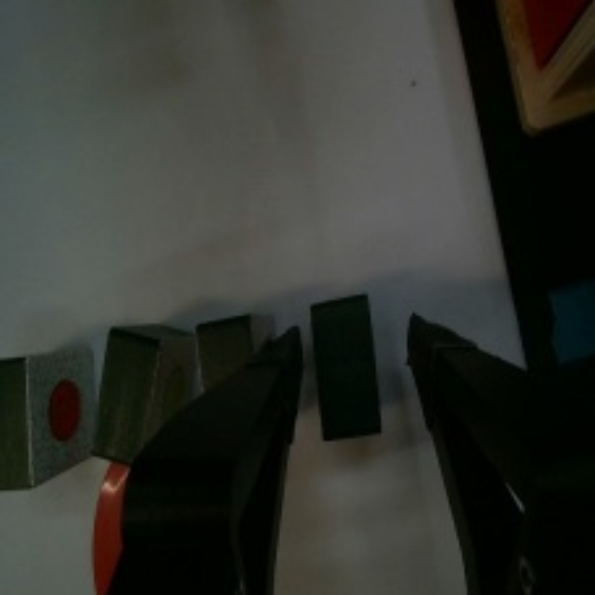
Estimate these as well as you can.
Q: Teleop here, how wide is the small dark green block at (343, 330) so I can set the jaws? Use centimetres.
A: 2.2 centimetres.
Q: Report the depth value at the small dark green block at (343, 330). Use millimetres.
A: 147 millimetres.
